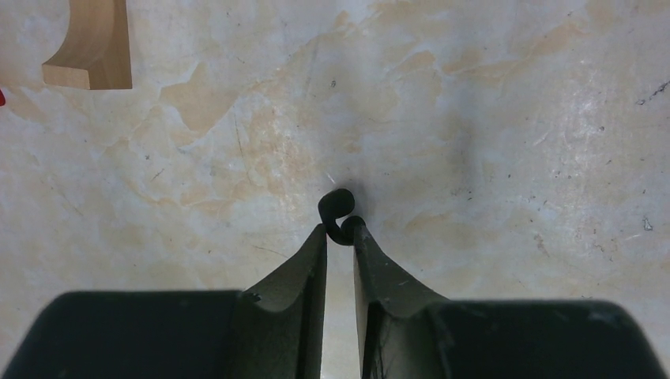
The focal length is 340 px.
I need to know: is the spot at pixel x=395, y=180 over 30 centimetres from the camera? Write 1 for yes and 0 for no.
0
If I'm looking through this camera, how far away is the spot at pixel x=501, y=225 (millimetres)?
150 millimetres
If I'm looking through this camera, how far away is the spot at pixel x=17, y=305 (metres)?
0.248 metres
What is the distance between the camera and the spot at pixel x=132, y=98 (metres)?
0.175 metres
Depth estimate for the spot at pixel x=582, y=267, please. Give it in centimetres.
14.7 centimetres
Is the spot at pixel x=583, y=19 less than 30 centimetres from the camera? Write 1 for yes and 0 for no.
1
